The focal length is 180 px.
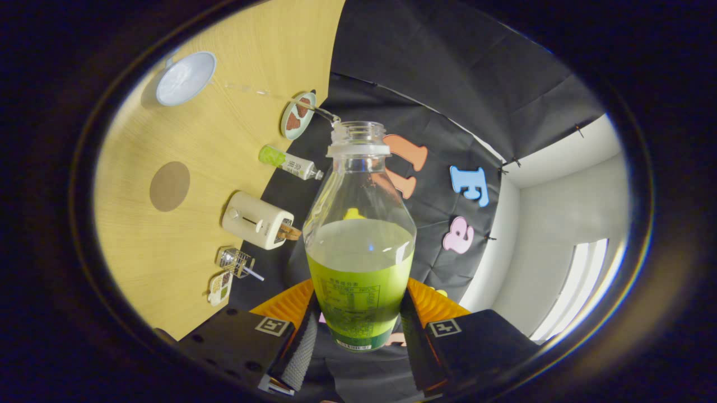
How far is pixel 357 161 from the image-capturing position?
90 mm

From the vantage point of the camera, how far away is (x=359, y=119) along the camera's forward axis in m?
0.792

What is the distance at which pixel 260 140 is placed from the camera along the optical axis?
1.543 feet

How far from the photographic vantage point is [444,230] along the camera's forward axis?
932mm

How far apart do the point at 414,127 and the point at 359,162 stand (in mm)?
957

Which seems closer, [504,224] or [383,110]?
[383,110]

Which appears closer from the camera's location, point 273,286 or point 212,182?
point 212,182

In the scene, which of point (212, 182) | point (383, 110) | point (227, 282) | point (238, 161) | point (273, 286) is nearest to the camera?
point (212, 182)

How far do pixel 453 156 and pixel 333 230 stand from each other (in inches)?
43.95

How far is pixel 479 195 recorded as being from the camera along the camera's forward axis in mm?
1024

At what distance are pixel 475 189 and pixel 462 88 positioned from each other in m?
0.743

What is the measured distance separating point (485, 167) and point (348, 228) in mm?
1374

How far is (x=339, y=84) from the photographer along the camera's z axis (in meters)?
0.746

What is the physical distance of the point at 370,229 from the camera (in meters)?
0.085

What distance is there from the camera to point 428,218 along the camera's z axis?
0.908 meters

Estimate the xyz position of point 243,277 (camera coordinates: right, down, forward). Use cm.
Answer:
(-55.8, 38.9, 63.4)

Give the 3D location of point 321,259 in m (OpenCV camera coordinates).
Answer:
(-0.021, 0.032, 0.087)
